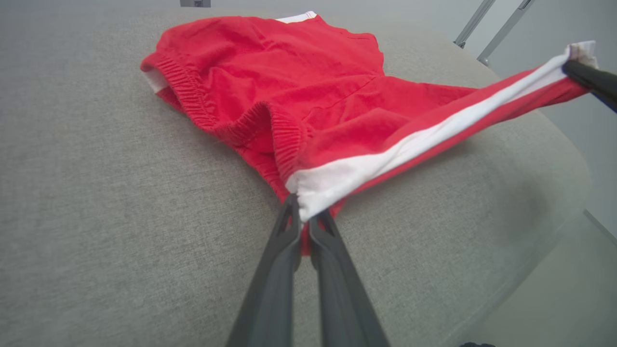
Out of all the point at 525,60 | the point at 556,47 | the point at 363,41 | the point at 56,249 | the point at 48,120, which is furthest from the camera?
the point at 525,60

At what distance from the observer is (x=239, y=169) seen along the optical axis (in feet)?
0.576

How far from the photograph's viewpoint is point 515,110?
179mm

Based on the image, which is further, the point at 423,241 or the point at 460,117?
the point at 423,241

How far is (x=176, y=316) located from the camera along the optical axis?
123mm

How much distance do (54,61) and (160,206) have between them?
181 millimetres

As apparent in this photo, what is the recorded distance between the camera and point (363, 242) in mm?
176

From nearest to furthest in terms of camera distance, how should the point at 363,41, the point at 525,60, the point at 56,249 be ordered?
the point at 56,249 < the point at 363,41 < the point at 525,60

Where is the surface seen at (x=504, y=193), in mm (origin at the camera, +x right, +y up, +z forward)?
(217, -10, 256)

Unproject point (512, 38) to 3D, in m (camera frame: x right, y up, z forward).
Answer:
(0.710, 0.510, 0.786)

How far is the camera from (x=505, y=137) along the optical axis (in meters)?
0.319

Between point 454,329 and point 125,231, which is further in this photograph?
point 454,329

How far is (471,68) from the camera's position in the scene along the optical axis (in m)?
0.458

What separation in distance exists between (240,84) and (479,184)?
0.863 ft

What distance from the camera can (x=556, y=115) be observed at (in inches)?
27.08

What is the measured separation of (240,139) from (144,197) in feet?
0.232

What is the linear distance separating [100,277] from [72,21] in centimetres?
29.4

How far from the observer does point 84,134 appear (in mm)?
157

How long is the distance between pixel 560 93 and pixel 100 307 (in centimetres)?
36.1

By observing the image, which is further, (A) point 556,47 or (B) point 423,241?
(A) point 556,47

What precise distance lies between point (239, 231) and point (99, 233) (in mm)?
78

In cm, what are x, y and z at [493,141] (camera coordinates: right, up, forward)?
(24.2, 5.6, 30.3)

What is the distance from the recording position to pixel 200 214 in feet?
0.499
